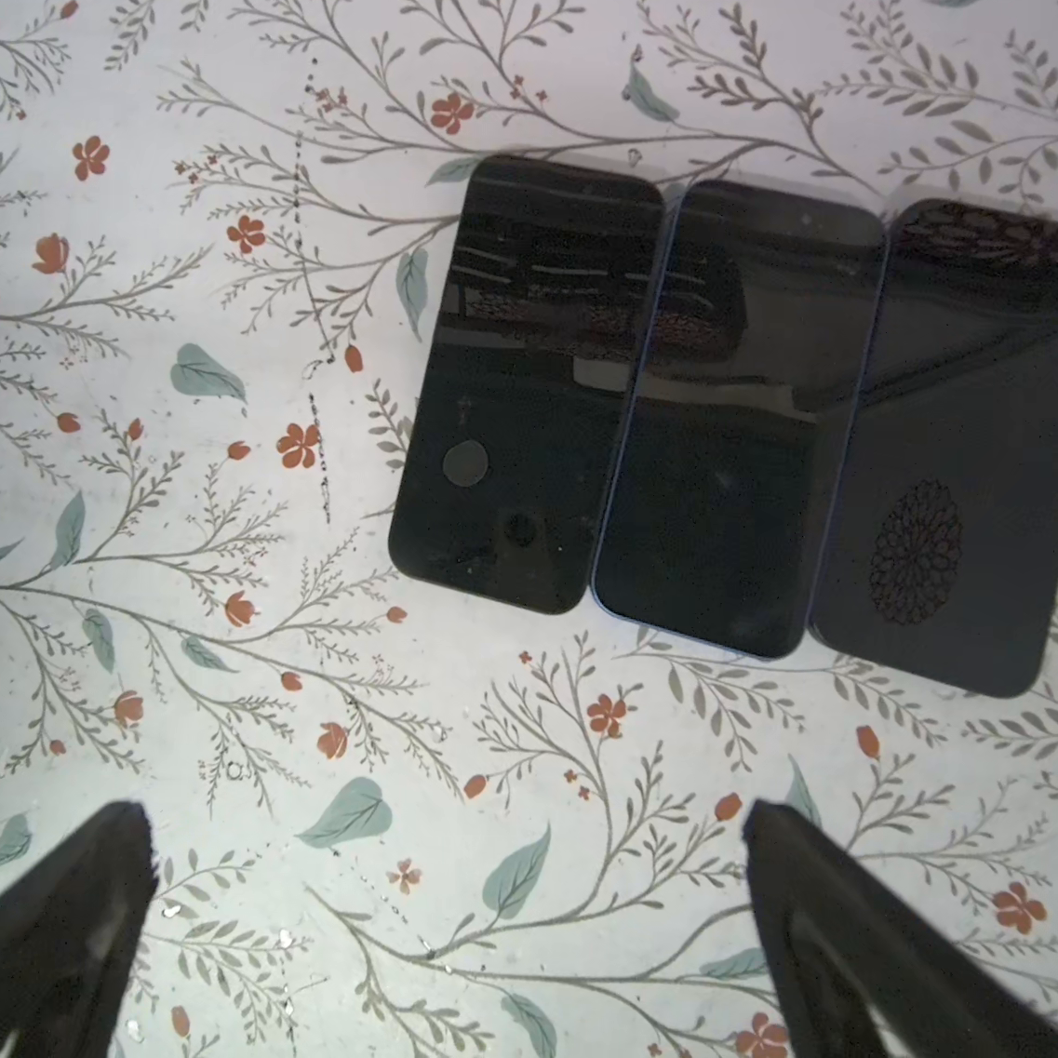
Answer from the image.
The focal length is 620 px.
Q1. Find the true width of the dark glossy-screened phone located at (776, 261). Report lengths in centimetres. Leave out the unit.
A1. 7.2

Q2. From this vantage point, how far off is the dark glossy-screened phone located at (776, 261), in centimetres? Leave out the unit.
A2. 21.9

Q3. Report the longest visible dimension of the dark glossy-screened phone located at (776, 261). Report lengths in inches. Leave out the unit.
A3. 5.8

